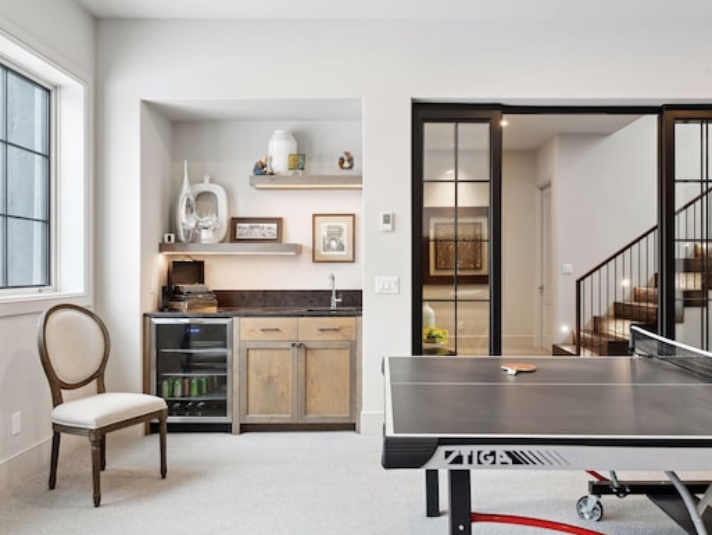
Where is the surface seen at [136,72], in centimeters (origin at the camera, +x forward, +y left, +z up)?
(422, 154, 137)

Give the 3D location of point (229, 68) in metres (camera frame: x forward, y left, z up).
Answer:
(4.20, 0.89, 1.40)

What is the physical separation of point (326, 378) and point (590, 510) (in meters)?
2.09

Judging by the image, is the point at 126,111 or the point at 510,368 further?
the point at 126,111

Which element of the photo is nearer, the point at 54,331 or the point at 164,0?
the point at 54,331

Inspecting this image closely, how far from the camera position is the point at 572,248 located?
7.09 meters

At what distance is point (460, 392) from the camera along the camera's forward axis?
202 cm

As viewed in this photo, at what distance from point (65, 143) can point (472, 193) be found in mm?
2836

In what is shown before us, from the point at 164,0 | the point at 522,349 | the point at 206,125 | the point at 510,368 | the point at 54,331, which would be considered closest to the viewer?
the point at 510,368

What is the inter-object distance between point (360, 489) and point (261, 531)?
65 cm

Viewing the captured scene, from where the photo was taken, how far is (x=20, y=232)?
3704 mm

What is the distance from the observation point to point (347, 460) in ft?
11.8

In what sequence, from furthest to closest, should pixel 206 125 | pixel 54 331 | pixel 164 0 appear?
pixel 206 125, pixel 164 0, pixel 54 331

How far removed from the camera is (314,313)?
4251mm

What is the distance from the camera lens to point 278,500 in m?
2.99

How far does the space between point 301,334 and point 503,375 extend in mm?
2144

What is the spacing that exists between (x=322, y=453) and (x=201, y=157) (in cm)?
260

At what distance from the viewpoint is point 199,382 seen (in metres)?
4.32

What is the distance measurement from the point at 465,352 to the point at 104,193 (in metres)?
2.82

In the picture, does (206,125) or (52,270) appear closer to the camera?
(52,270)

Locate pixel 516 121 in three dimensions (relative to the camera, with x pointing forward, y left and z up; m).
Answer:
(6.48, -1.81, 1.64)

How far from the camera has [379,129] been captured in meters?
4.14

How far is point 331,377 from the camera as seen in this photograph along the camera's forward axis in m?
4.24
